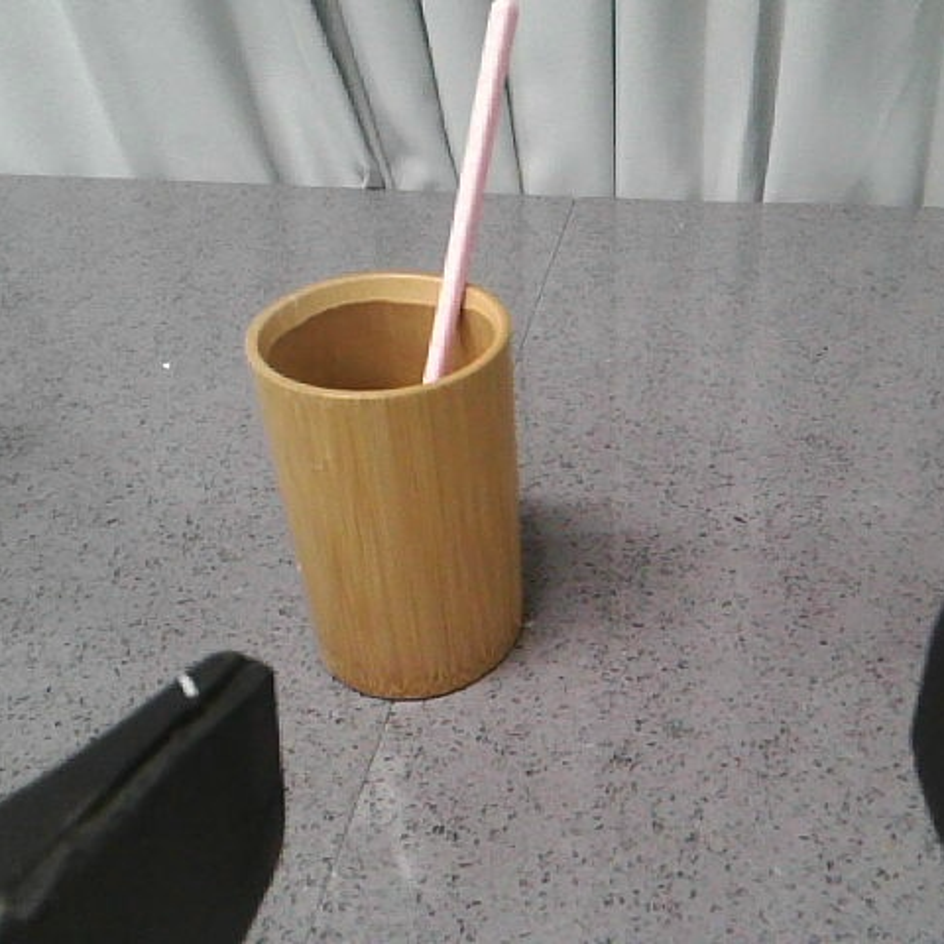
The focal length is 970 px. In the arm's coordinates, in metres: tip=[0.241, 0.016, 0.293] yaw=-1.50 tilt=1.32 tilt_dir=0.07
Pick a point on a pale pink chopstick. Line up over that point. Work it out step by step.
Pale pink chopstick: pixel (484, 103)
Going straight down, the gripper lands: below the image
Offset right in the image ≈ -0.028 m
Offset up in the image ≈ 0.225 m
Image right, in the arm's axes = (cos(yaw), sin(yaw)) = (cos(-1.50), sin(-1.50)) = (0.071, -0.997)
Image up, in the arm's axes = (-sin(yaw), cos(yaw)) = (0.997, 0.071)
Move = offset right × image right + offset up × image up = -0.028 × (0.071, -0.997) + 0.225 × (0.997, 0.071) = (0.222, 0.044) m
New position = tip + move = (0.241, 0.016) + (0.222, 0.044) = (0.463, 0.060) m
Distance to move = √(0.222² + 0.044²) = 0.226 m
Lined up before the move (within 0.02 m)? 0.226 ≥ 0.02, so no
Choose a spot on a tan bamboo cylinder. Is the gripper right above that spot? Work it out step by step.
Tan bamboo cylinder: pixel (396, 471)
Going straight down, the gripper lands: below the image
Offset right in the image ≈ -0.059 m
Offset up in the image ≈ 0.155 m
Image right, in the arm's axes = (cos(yaw), sin(yaw)) = (cos(-1.50), sin(-1.50)) = (0.071, -0.997)
Image up, in the arm's axes = (-sin(yaw), cos(yaw)) = (0.997, 0.071)
Move = offset right × image right + offset up × image up = -0.059 × (0.071, -0.997) + 0.155 × (0.997, 0.071) = (0.150, 0.070) m
New position = tip + move = (0.241, 0.016) + (0.150, 0.070) = (0.391, 0.086) m
Distance to move = √(0.150² + 0.070²) = 0.166 m
Lined up (within 0.02 m)? 0.166 ≥ 0.02, so no
